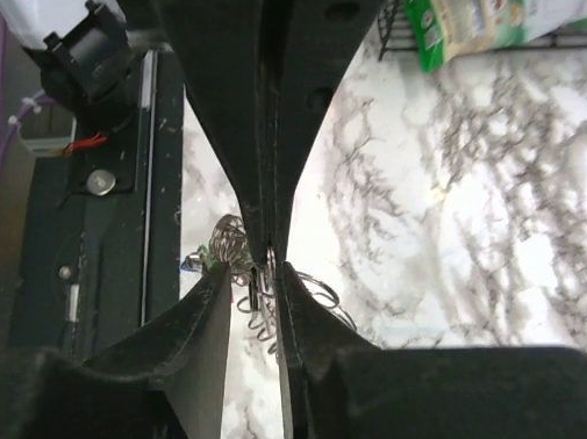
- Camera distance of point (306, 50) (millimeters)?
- Its depth is about 109 millimeters.
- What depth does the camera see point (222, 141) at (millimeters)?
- It's 133 millimeters away.
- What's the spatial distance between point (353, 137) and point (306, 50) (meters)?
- Estimated: 0.417 meters.
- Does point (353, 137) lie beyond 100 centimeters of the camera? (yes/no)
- no
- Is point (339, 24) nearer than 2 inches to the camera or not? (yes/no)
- no
